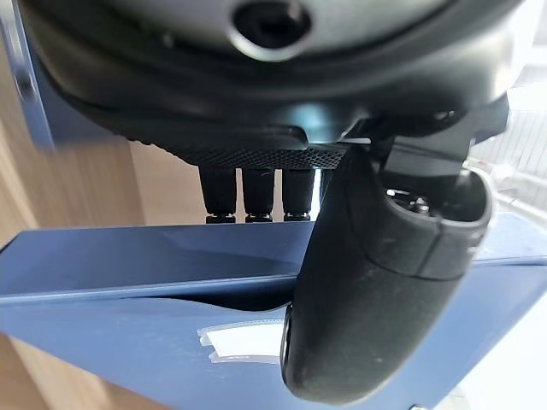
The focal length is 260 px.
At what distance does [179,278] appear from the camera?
9.5 cm

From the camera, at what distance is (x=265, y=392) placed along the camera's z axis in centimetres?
15.0

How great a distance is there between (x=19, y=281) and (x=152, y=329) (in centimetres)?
5.1

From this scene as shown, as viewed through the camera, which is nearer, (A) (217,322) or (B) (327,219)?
(B) (327,219)

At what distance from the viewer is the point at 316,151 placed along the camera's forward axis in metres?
0.091

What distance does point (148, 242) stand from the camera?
0.106 meters

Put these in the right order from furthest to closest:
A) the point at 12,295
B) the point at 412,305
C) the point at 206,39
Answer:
the point at 12,295, the point at 412,305, the point at 206,39

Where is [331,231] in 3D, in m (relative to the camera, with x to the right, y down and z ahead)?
(0.012, 0.004, 0.066)

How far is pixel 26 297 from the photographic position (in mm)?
91

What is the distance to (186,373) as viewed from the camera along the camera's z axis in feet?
0.430

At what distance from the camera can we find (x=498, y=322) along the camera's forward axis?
0.420 feet

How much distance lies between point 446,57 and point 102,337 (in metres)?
0.145

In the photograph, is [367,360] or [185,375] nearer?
[367,360]

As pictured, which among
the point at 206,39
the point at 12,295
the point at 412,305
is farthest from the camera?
the point at 12,295

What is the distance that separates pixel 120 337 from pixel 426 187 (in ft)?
0.414

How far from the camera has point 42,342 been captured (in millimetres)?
107

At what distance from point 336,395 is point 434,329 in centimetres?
6.4

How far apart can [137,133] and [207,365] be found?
0.112 metres

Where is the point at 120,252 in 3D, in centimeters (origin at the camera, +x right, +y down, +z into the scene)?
(-6.5, 1.5, 10.3)

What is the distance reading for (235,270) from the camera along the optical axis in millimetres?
96

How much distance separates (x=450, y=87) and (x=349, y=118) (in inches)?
0.77

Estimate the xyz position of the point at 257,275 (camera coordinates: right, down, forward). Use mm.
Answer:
(-10, 22, 94)

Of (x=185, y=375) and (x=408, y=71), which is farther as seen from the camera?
(x=185, y=375)
